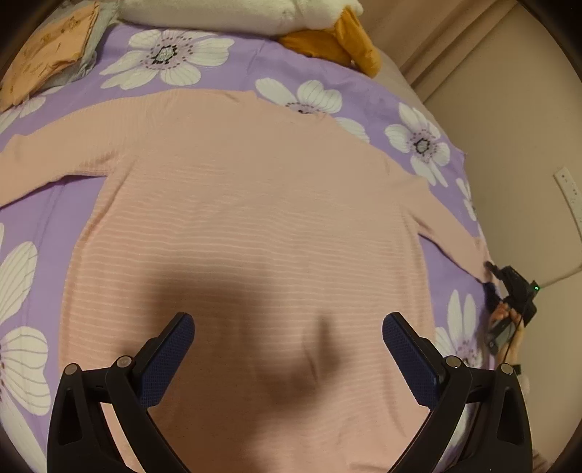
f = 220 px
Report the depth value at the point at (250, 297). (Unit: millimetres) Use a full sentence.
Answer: The point at (250, 297) appears at a camera distance of 160 mm.
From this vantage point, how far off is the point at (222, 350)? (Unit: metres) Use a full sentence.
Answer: From the lens, the point at (222, 350) is about 0.137 m away.
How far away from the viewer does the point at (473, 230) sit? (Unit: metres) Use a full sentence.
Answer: The range from the camera to the point at (473, 230) is 0.428 m.
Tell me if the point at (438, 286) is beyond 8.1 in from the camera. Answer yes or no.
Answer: Yes.
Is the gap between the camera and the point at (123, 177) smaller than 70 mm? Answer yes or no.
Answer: No.
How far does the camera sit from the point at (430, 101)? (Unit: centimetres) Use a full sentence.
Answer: Looking through the camera, the point at (430, 101) is about 98.9 cm away.
